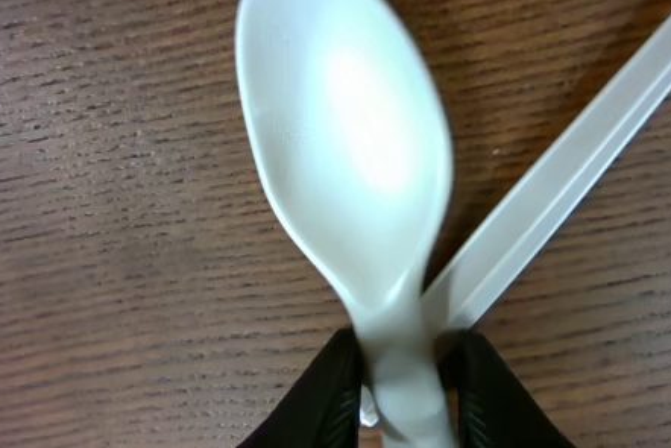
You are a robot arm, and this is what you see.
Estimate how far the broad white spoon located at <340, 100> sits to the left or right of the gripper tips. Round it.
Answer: left 1 cm
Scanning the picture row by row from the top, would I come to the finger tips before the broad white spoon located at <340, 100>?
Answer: no
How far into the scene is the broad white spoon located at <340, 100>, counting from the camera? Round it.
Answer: 8 cm
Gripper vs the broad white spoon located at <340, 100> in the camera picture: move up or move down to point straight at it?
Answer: up
